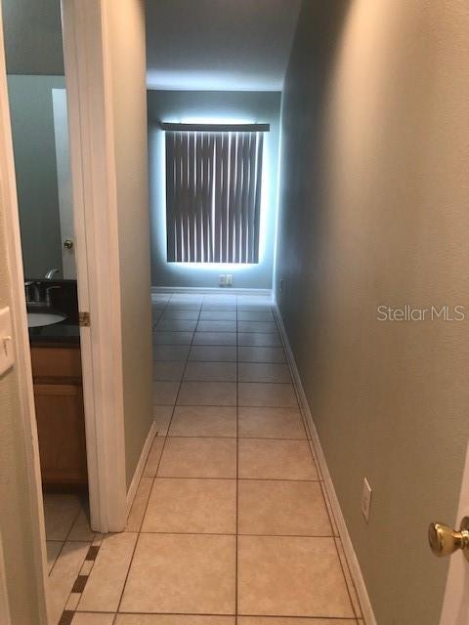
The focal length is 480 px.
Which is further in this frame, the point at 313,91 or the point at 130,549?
the point at 313,91

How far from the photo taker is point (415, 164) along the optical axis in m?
1.19

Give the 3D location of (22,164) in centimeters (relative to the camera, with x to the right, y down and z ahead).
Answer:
(-108, -75, 243)

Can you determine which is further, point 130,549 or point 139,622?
point 130,549

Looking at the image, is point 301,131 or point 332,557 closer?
point 332,557

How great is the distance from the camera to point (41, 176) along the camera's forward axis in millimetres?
2457

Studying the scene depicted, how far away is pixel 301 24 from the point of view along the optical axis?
3.37m

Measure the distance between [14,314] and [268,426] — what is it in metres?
2.09

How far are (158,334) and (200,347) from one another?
0.56m

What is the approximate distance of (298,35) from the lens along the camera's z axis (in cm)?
358

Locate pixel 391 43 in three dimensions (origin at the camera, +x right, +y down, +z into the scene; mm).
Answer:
(457, -784, 1394)

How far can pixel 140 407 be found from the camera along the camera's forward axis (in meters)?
2.30

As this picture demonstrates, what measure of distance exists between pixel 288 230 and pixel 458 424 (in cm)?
346

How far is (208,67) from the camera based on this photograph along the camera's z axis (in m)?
4.74

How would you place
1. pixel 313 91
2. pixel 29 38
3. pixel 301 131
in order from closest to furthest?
pixel 29 38, pixel 313 91, pixel 301 131

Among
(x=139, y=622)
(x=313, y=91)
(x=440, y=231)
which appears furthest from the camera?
(x=313, y=91)

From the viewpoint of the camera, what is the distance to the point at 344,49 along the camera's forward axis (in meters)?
2.00

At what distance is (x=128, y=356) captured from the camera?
6.64 feet

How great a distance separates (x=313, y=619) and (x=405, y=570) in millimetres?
535

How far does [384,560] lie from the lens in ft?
4.55

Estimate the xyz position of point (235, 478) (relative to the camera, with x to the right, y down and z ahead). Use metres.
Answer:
(0.01, 0.81, 2.33)

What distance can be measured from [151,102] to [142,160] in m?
4.00

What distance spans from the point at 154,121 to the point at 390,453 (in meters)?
5.33
